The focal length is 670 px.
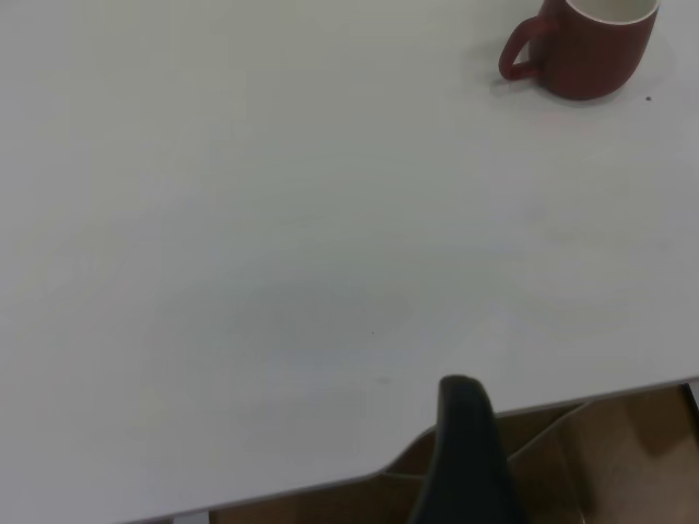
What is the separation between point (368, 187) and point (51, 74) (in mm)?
294

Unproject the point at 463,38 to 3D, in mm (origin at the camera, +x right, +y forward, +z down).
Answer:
(97, 612, -211)

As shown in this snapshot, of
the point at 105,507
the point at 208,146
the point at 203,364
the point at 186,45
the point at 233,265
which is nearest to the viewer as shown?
the point at 105,507

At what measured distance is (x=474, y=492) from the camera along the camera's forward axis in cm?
8.8

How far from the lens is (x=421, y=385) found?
18.67 inches

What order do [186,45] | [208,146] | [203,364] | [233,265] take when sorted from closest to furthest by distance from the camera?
[203,364], [233,265], [208,146], [186,45]

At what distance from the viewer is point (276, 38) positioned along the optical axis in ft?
1.99

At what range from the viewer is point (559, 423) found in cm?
122.8

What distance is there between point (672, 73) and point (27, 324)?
57.1cm

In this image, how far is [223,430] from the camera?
0.46 metres

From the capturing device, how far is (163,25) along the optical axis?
2.004ft

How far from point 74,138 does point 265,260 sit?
19.7 centimetres

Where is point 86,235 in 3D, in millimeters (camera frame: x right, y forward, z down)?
(-208, 518, -27)

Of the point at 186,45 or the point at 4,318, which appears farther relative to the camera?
the point at 186,45

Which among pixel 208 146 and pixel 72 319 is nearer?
pixel 72 319

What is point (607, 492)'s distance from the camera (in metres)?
1.18

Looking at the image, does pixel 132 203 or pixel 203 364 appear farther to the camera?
pixel 132 203

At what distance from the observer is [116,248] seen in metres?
0.51

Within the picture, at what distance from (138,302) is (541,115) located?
36.5cm

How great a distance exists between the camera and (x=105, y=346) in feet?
1.58

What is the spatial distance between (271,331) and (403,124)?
0.21m

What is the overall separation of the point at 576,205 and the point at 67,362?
15.85 inches

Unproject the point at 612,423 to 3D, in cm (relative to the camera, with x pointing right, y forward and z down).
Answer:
(46.5, 122.9, 27.9)
